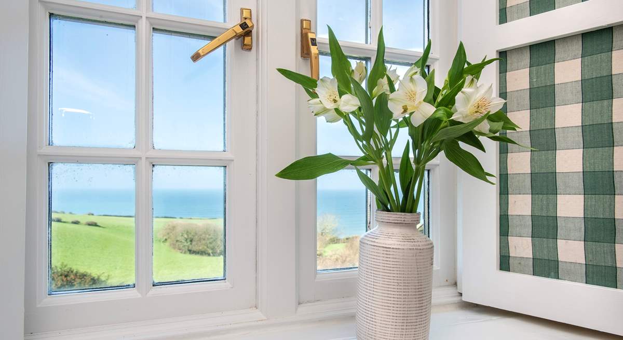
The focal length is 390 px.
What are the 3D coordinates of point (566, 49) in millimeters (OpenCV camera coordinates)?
(618, -292, 937)

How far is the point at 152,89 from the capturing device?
0.91m

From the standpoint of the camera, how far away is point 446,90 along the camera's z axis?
30.5 inches

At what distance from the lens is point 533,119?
979mm

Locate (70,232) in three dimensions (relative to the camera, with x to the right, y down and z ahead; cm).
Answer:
(-53, 14, 85)

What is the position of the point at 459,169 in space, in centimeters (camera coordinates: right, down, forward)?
(43, 0, 113)

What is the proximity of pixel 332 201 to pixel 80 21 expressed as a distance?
739 millimetres

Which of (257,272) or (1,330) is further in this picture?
(257,272)

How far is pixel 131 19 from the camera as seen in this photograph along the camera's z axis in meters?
0.88

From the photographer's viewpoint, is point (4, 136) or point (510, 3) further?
point (510, 3)

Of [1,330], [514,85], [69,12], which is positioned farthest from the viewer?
[514,85]

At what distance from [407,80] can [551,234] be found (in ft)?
1.94

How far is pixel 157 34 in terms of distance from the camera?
920mm

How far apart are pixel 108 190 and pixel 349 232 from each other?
0.62 metres

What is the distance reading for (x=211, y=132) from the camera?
96 centimetres

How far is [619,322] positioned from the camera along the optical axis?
2.79 ft

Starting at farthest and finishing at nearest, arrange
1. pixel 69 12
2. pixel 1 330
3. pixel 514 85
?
pixel 514 85 → pixel 69 12 → pixel 1 330

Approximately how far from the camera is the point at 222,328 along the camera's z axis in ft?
2.90

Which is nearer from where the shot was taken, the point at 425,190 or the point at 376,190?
the point at 376,190

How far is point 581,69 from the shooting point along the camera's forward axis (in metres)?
0.92

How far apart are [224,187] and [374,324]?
0.48 metres

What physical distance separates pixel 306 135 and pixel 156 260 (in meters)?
0.47

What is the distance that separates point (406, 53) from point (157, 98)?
703 millimetres
